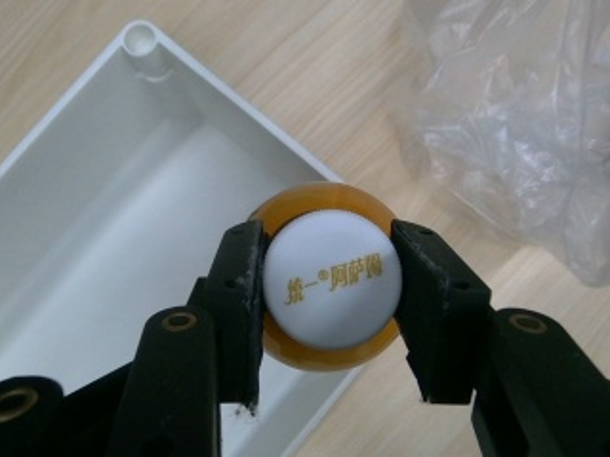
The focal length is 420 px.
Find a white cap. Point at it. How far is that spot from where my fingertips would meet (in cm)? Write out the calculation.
Where the fingertips would meet: at (327, 256), depth ≈ 11.4 cm
White cap: at (332, 267), depth ≈ 9.2 cm
Ahead = object depth - fingertip depth = 9.2 - 11.4 = -2.2 cm
Right of the fingertips ≈ -0.1 cm
Down from the fingertips ≈ 0.1 cm
Total distance = sqrt(ahead^2 + right^2 + down^2) = sqrt((-2.2)^2 + (-0.1)^2 + 0.1^2) = 2.2 cm
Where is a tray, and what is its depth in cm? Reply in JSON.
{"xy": [77, 244], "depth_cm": 27.9}
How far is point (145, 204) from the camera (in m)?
0.28
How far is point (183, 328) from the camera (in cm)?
6.8
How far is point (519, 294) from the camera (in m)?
0.27
